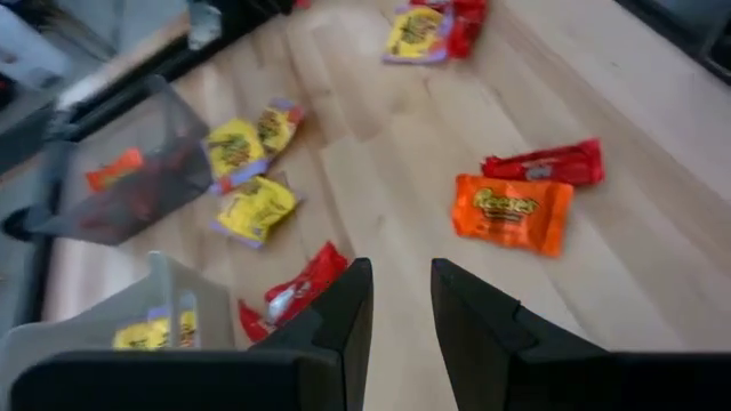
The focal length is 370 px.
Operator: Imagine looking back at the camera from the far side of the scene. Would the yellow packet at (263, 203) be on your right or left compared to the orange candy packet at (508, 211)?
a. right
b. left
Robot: a
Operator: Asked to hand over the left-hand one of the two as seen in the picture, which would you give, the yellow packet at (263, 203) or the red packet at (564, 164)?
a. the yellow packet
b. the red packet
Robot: a
